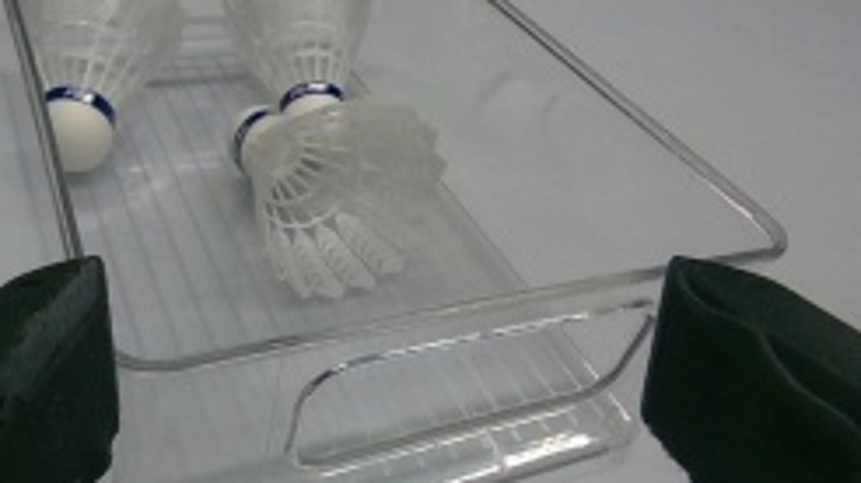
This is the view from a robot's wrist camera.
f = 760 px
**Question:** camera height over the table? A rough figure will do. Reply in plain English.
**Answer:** The camera is at 17 cm.

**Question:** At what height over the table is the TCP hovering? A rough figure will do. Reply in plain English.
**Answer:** The tips are 9 cm up.

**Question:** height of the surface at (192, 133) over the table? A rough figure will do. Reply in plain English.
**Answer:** It's 0 cm up.

